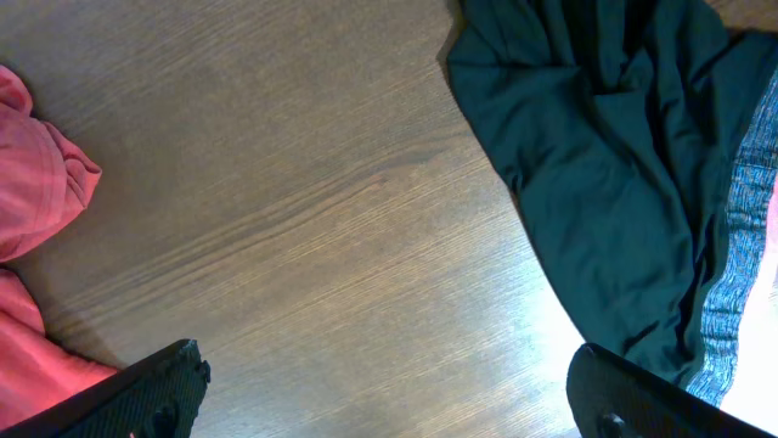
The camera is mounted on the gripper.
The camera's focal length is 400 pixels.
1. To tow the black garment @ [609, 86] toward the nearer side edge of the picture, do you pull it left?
No
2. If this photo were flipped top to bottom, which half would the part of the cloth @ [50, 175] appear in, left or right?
Left
